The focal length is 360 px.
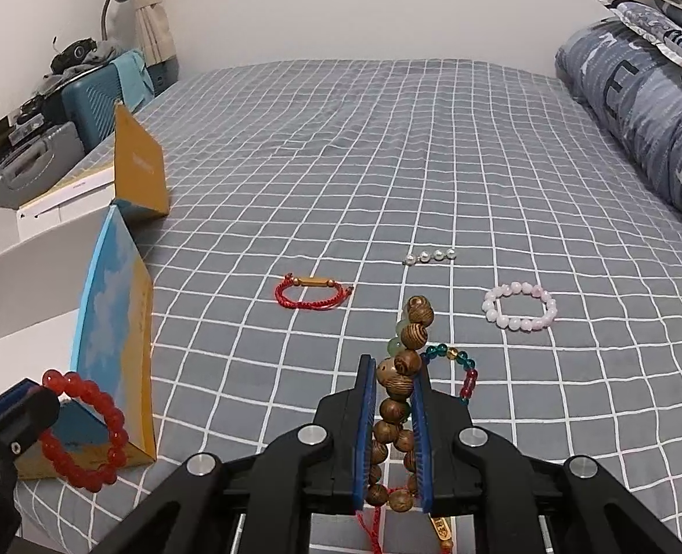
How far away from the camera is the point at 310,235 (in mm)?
453

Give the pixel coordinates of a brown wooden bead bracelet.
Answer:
[400, 388]

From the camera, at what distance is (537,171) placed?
559 mm

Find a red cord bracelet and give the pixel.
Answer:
[313,292]

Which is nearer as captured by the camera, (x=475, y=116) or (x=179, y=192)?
(x=179, y=192)

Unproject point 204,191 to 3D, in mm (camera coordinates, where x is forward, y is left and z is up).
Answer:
(581, 241, 147)

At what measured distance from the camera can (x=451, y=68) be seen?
924mm

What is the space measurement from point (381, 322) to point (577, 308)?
20.9 cm

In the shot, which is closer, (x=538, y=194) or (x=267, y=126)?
(x=538, y=194)

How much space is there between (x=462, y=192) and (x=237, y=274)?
347 mm

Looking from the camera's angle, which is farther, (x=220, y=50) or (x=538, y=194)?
(x=220, y=50)

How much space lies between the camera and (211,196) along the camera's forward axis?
55.9cm

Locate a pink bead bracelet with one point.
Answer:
(519, 306)

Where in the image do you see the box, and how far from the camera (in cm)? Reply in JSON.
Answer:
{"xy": [114, 307], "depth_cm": 27.6}

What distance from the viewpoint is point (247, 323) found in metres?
0.345

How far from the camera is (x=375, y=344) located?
0.315 metres

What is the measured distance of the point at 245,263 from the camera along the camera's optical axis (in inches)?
16.45

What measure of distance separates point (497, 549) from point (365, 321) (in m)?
0.297

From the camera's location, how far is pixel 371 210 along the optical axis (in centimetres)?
48.6

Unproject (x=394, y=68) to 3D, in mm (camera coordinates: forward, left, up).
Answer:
(970, -145, 651)

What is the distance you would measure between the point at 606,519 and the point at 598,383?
285 mm
